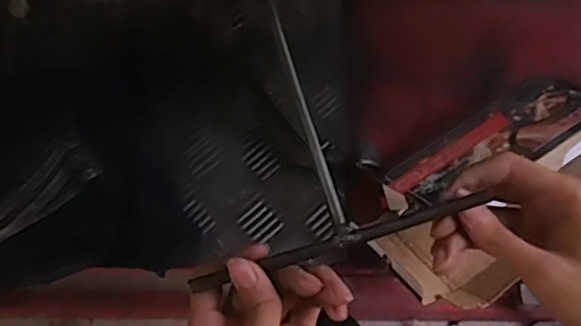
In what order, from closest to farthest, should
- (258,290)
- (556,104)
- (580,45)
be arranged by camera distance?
(258,290)
(556,104)
(580,45)

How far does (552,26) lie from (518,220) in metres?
0.466

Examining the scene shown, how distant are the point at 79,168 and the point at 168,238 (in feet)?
0.356

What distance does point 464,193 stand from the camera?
35.6 cm

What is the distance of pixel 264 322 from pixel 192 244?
306 mm

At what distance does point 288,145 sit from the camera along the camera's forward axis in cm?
65.2

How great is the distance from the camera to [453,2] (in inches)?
31.66

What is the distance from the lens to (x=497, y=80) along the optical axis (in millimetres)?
719

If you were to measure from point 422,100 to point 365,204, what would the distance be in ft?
0.427

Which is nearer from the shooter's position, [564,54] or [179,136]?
[179,136]

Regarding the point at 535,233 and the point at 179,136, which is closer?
the point at 535,233

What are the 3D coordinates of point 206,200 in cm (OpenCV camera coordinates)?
(-8.4, 3.7, 65.3)

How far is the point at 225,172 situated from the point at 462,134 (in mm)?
239

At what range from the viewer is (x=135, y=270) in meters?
0.620

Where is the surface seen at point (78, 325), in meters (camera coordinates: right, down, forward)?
(-0.351, 0.269, 1.084)

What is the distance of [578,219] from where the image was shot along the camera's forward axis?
347 millimetres

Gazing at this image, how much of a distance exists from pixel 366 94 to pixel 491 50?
0.148 meters

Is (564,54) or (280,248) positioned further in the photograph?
(564,54)

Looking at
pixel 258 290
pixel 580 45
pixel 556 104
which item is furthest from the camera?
pixel 580 45

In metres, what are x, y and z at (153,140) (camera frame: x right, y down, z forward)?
(-0.139, -0.023, 0.659)

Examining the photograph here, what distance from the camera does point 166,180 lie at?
65.1cm

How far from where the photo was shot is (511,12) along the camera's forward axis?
786 millimetres

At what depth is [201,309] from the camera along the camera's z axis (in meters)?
0.357
